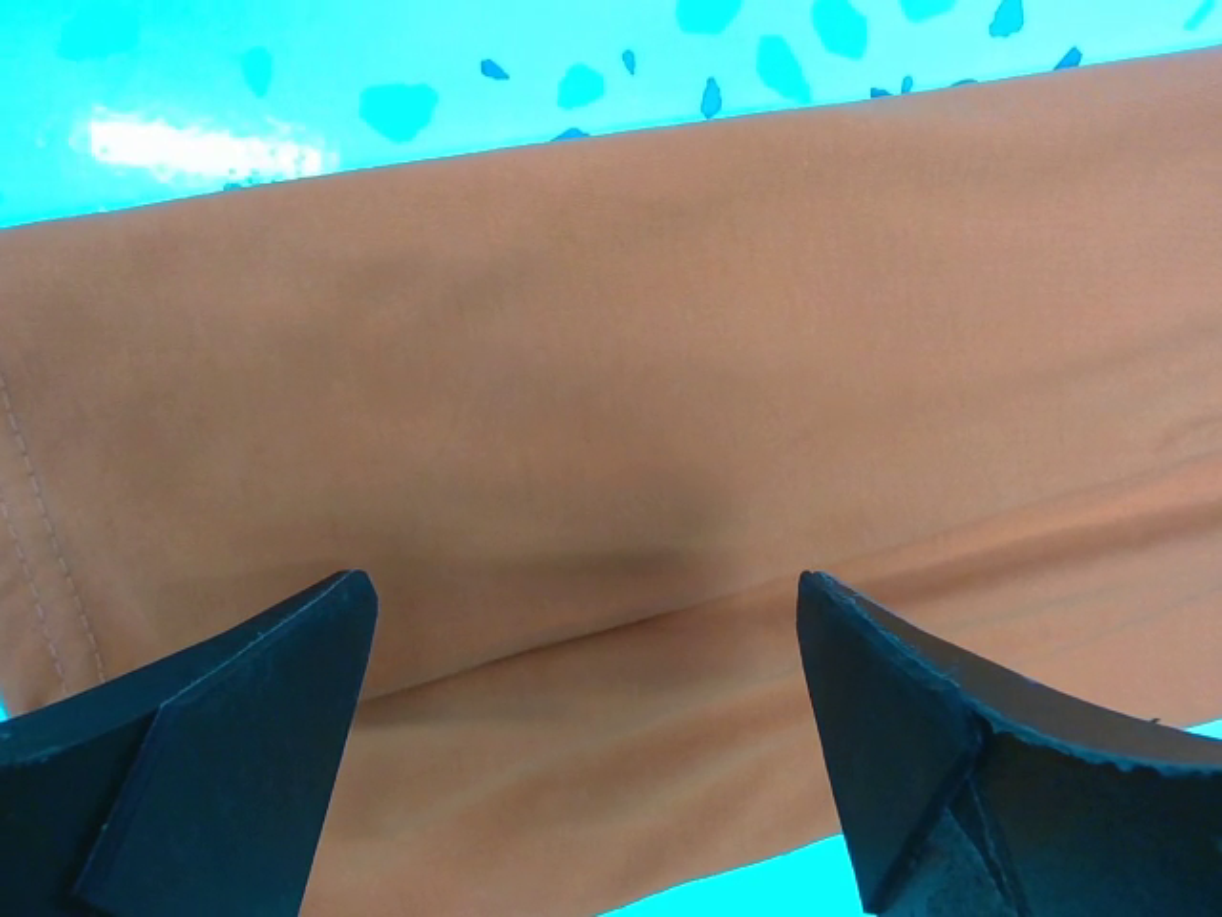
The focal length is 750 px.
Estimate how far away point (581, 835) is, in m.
0.195
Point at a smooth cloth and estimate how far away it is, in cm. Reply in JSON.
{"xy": [611, 383], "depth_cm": 17.3}
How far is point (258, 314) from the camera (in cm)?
15.4
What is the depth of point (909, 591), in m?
0.203
